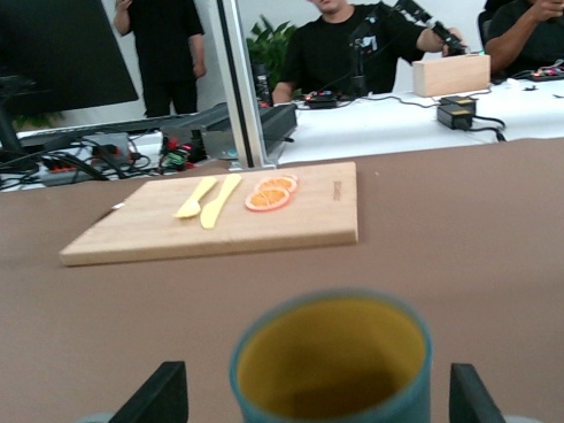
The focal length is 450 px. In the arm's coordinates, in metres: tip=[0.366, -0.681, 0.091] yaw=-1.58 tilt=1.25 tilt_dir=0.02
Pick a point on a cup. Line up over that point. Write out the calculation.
Cup: at (331, 399)
Going straight down, the gripper lands: below the image
Gap right in the image ≈ 0.000 m
Gap up in the image ≈ 0.029 m
Image right, in the arm's axes = (cos(yaw), sin(yaw)) = (cos(-1.58), sin(-1.58)) = (-0.009, -1.000)
Image up, in the arm's axes = (-sin(yaw), cos(yaw)) = (1.000, -0.009)
Move = gap right × image right + gap up × image up = 0.000 × (-0.009, -1.000) + 0.029 × (1.000, -0.009) = (0.029, 0.000) m
New position = tip + move = (0.366, -0.681) + (0.029, 0.000) = (0.395, -0.681) m
Length of the move = √(0.029² + 0.000²) = 0.029 m
Lined up already (within 0.02 m)? 0.029 ≥ 0.02, so no
